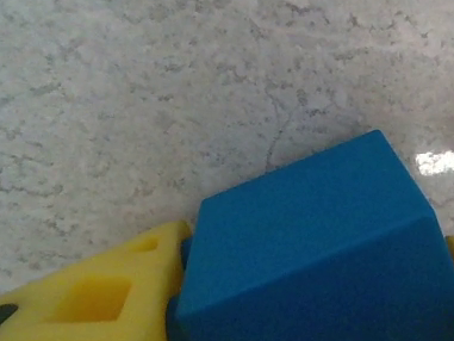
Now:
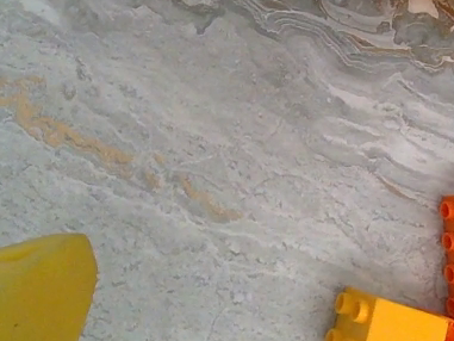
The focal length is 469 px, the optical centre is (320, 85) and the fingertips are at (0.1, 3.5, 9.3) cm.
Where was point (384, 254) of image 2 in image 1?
out of view
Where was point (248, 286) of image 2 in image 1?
[337, 78]
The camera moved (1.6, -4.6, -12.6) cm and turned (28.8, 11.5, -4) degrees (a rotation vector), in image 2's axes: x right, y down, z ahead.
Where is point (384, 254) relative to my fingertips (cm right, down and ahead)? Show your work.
Same point in image 1: out of view, so can't triangulate
Estimated depth ≈ 23.7 cm
Right of the camera = (x - centre x) × depth / focal length = (384 - 320) × 23.7 / 469 = 3.2 cm
Down from the camera = (y - centre y) × depth / focal length = (254 - 85) × 23.7 / 469 = 8.5 cm
From the fingertips = (right, down, depth) - fingertips = (3.2, 8.5, 23.7) - (0.1, 3.5, 9.3) = (3.1, 5.0, 14.4) cm
Would the fingertips close on that exact spot? no
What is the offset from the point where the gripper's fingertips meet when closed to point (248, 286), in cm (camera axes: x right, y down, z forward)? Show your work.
Same point in image 1: (337, 78)
Lens distortion: small
With the camera's turn undone = (337, 78) rotated by (-28.8, -11.5, 4) degrees = (227, 334)
Shift in y = 334 - 286 = 48 px
Pixels from centre = 334 - 85 = 249 px
Depth = (focal length × move down - pixels from centre × move ahead) / shift = (469 × (-4.6) - 249 × (-12.6)) / 48 = (-2157.4 - (-3137.4)) / 48 = 980 / 48 = 20.4 cm
Right of the camera = (x - centre x) × depth / focal length = (248 - 320) × 20.4 / 469 = -3.1 cm
Down from the camera = (y - centre y) × depth / focal length = (286 - 85) × 20.4 / 469 = 8.7 cm
From the fingertips = (right, down, depth) - fingertips = (-3.1, 8.7, 20.4) - (0.1, 3.5, 9.3) = (-3.2, 5.2, 11.1) cm
Would the fingertips close on that exact spot? no
